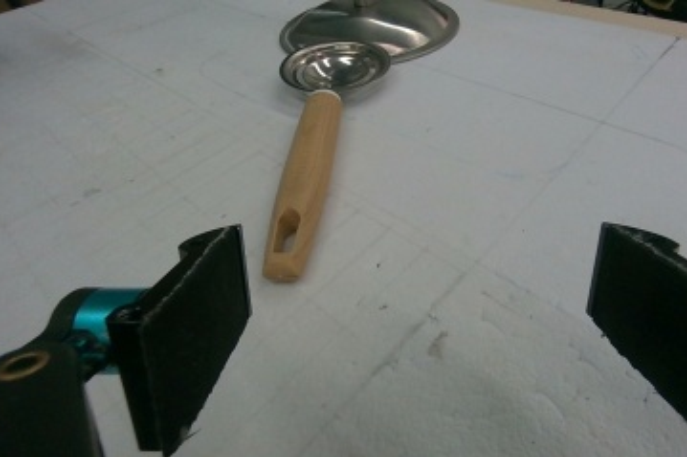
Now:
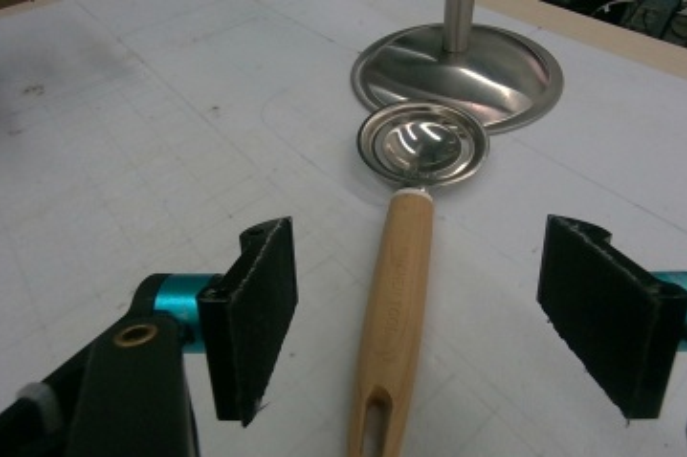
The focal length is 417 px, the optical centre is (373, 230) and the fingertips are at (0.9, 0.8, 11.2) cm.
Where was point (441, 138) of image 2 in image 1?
[351, 64]
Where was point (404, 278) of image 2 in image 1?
[312, 140]
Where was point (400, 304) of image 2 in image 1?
[308, 158]
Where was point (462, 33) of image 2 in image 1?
out of view
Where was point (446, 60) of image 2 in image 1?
[357, 13]
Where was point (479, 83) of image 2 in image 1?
[384, 27]
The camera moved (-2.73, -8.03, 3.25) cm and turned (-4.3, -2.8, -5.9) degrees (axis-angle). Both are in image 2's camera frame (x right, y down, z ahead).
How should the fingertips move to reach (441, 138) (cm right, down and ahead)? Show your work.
Same point in image 1: (351, 64)
Lens distortion: small
Corrected for the turn = (351, 64) rotated by (4.3, 2.8, 5.9) degrees = (390, 26)
Parallax in y = 26 - 138 = -112 px
Pixels from centre = 26 - 230 = -204 px
Depth = (focal length * move down - pixels from centre * move ahead) / parallax = (417 * (-8.03) - (-204) * 3.25) / (-112) = (-3348.51 - (-663)) / (-112) = -2685.51 / (-112) = 24.0 cm
Right of the camera = (x - centre x) * depth / focal length = (441 - 373) * 24.0 / 417 = 3.9 cm
Down from the camera = (y - centre y) * depth / focal length = (138 - 230) * 24.0 / 417 = -5.3 cm
Offset = (right, down, depth) - fingertips = (3.9, -5.3, 24.0) - (0.9, 0.8, 11.2) = (3.0, -6.1, 12.8) cm
Between the fingers? no
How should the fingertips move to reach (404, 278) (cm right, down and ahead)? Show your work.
Same point in image 1: (312, 140)
Lens distortion: small
Corrected for the turn = (312, 140) rotated by (4.3, 2.8, 5.9) degrees = (343, 102)
Parallax in y = 102 - 278 = -176 px
Pixels from centre = 102 - 230 = -128 px
Depth = (focal length * move down - pixels from centre * move ahead) / parallax = (417 * (-8.03) - (-128) * 3.25) / (-176) = (-3348.51 - (-416)) / (-176) = -2932.51 / (-176) = 16.7 cm
Right of the camera = (x - centre x) * depth / focal length = (404 - 373) * 16.7 / 417 = 1.2 cm
Down from the camera = (y - centre y) * depth / focal length = (278 - 230) * 16.7 / 417 = 1.9 cm
Offset = (right, down, depth) - fingertips = (1.2, 1.9, 16.7) - (0.9, 0.8, 11.2) = (0.3, 1.1, 5.5) cm
Between the fingers? no
